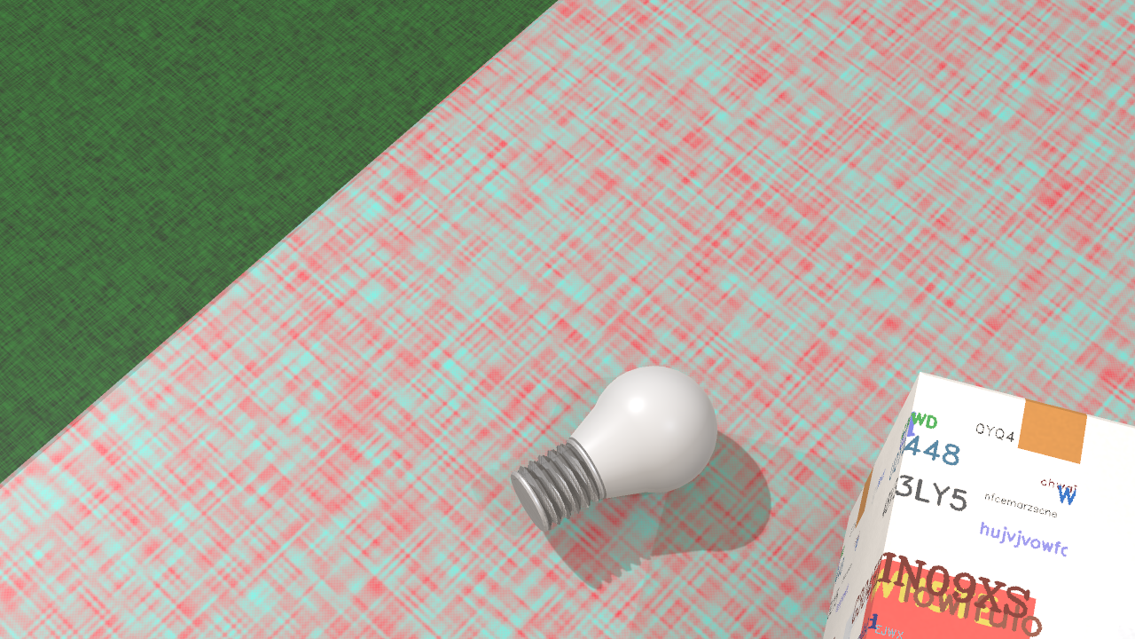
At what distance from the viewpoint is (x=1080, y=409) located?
350 mm

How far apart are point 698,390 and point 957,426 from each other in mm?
69

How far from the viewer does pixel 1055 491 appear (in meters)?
0.265

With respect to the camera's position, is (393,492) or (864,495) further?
(393,492)

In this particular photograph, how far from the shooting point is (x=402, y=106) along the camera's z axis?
134.9 centimetres

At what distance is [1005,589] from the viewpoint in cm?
25.8

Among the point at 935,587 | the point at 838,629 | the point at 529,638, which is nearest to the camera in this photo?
the point at 935,587

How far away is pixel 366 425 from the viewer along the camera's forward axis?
0.346 metres

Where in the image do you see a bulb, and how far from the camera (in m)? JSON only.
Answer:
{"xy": [623, 446], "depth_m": 0.321}

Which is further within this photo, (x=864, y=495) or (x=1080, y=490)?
(x=864, y=495)

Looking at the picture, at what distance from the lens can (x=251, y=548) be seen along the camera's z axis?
33.3cm

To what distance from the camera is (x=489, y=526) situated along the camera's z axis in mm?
336

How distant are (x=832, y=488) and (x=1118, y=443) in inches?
3.21

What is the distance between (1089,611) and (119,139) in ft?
3.859

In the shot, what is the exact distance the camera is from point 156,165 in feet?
4.330

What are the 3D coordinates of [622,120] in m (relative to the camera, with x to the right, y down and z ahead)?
(0.013, -0.046, 0.381)

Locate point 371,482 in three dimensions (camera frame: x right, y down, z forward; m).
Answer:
(-0.040, 0.033, 0.340)
